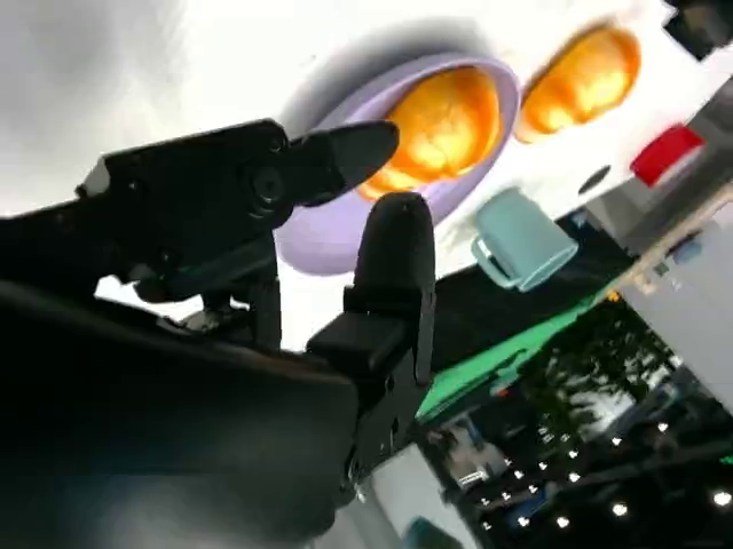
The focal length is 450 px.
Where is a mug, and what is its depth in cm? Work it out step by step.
Pixel: (528, 246)
Endpoints: (481, 207), (550, 276)
Apparent size = sqrt((550 - 481)**2 + (276 - 207)**2) = 98 px
Actual size ~ 10.9 cm
Distance from the camera = focal length * actual size / apparent size = 450 * 10.9 / 98 = 50.1 cm
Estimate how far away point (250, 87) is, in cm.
21.0
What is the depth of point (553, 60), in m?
0.338
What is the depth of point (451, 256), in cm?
57.7
